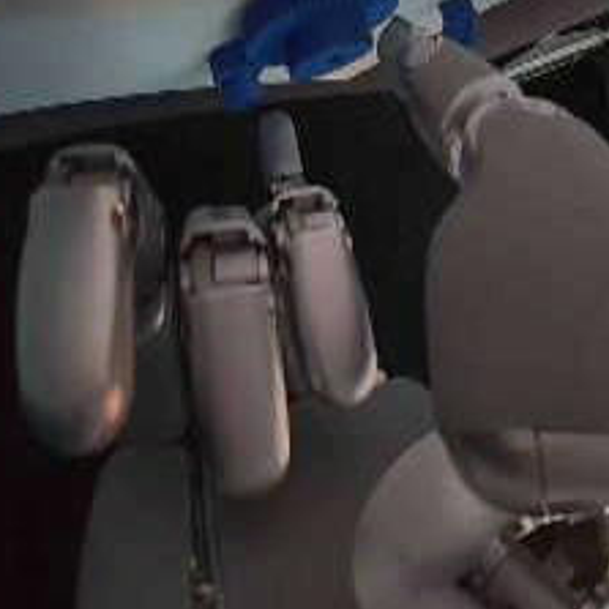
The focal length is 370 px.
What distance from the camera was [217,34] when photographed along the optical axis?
12.1 centimetres

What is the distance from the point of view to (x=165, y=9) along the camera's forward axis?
92mm

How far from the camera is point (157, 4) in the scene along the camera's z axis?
0.088 m

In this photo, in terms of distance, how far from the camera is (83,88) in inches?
4.72

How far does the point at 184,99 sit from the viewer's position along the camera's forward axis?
199 mm

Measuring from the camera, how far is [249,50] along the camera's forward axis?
117 mm

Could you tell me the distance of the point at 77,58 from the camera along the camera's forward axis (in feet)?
0.323

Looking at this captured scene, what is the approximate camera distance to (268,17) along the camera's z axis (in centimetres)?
10.3

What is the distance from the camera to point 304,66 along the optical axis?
11.5 cm
